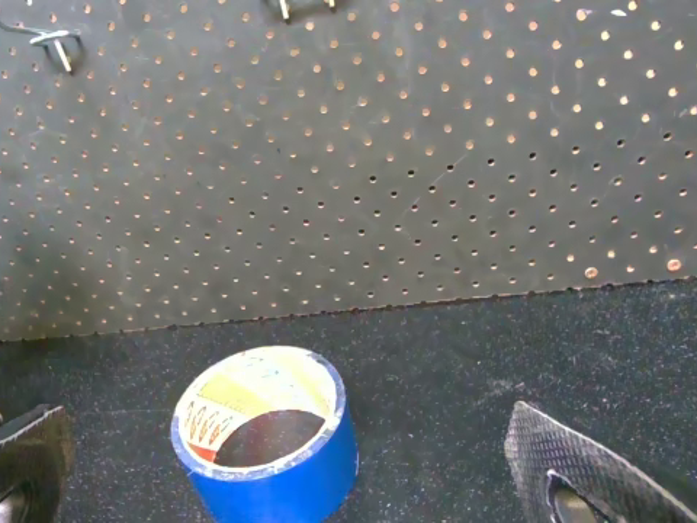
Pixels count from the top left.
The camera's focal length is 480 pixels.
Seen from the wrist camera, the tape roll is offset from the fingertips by 2.0 centimeters left.
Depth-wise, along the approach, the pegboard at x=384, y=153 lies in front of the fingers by 24.4 centimeters.
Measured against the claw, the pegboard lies right.
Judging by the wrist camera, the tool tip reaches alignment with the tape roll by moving down.
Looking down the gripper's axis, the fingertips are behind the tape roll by 13.3 centimeters.
